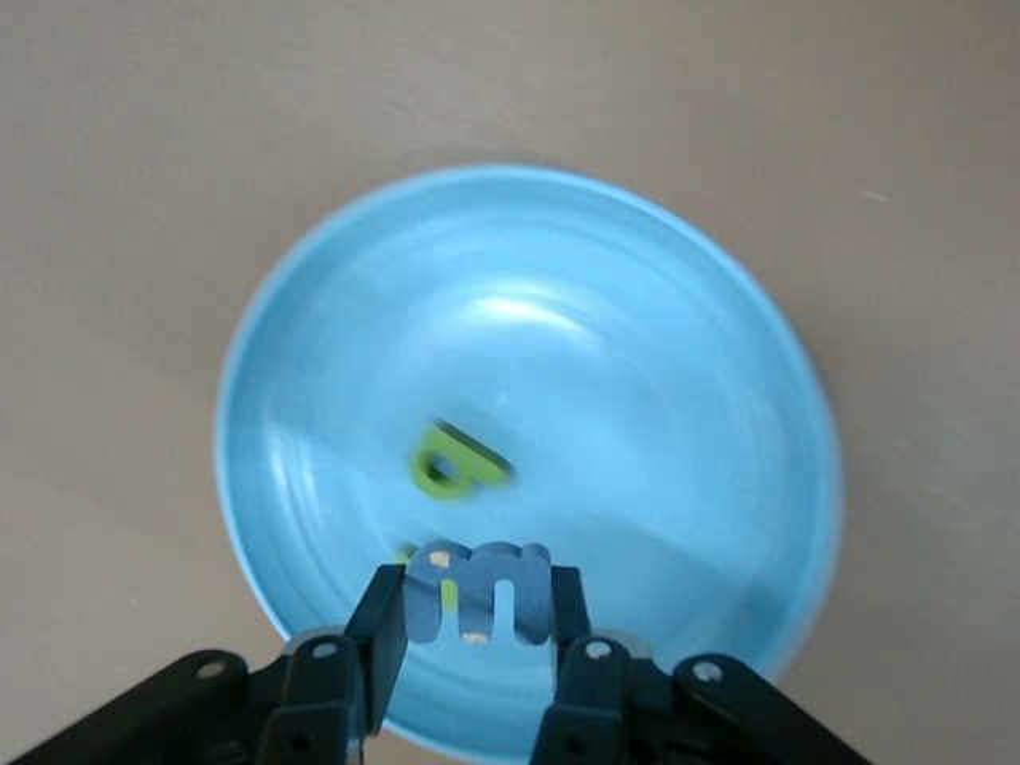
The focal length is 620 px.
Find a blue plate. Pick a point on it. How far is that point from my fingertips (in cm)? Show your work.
Where the fingertips would meet: at (476, 622), depth ≈ 16.4 cm
Blue plate: at (536, 311), depth ≈ 20.3 cm
Forward = object depth − fingertip depth = 20.3 − 16.4 = 3.9 cm
Right of the fingertips ≈ 1.7 cm
Down from the fingertips ≈ -8.8 cm
Total distance = √(forward² + right² + down²) = √(3.9² + 1.7² + (-8.8)²) = 9.8 cm
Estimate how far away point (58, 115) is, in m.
0.232
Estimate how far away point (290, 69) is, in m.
0.210
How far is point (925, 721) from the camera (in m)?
0.208
